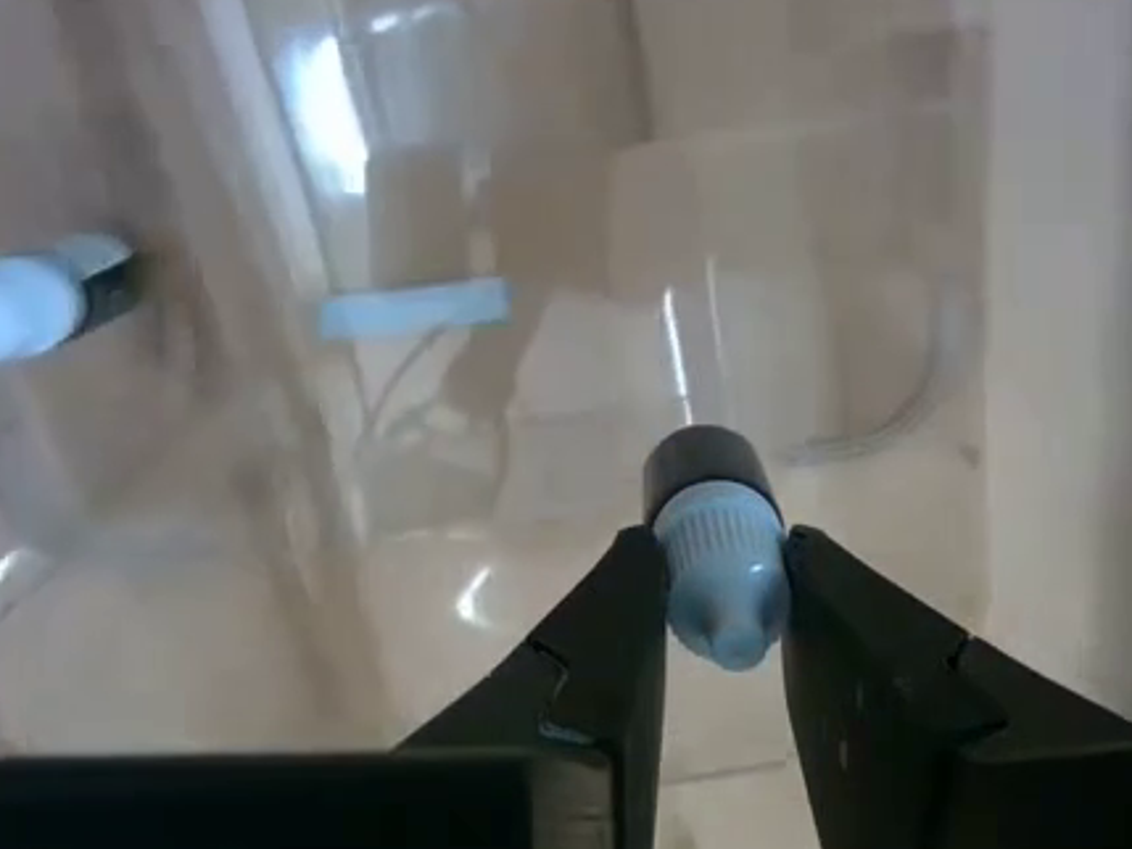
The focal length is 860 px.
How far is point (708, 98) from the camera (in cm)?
17.9
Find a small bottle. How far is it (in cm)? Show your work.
Pixel: (22, 301)
Edge pixels: (13, 256), (39, 353)
Size in pixels = √((39 - 13)² + (353 - 256)²) = 100 px
Real size ≈ 1.7 cm
Depth = focal length · real size / size in pixels = 860 · 1.7 / 100 = 14.6 cm
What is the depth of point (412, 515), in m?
0.211
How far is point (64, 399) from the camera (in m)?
0.192
